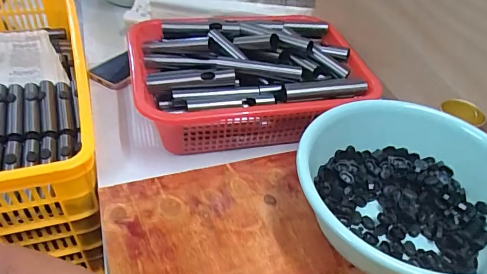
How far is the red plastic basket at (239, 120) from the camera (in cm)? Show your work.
Endpoints: (131, 87), (383, 87)
Actual span ≈ 43.4 cm
Apparent span = 383 − 131 = 252 px
Focal length ≈ 400 px
Depth = focal length × actual span ÷ apparent span = 400 × 43.4 ÷ 252 = 68.9 cm
